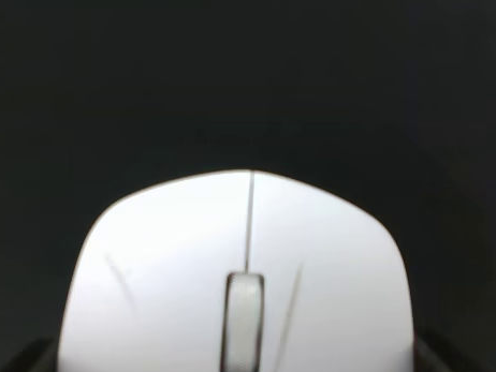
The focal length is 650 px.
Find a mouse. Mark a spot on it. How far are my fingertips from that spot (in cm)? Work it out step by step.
Where the fingertips would meet: pixel (227, 361), depth: about 12.0 cm
Mouse: pixel (238, 312), depth: about 11.2 cm
Ahead = object depth - fingertip depth = 11.2 - 12.0 = -0.8 cm
Right of the fingertips: about 0.2 cm
Down from the fingertips: about -1.0 cm
Straight-line distance = sqrt(ahead^2 + right^2 + down^2) = sqrt((-0.8)^2 + 0.2^2 + (-1.0)^2) = 1.3 cm
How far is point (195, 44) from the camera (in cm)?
16.6
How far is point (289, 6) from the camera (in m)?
0.167
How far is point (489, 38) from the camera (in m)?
0.172
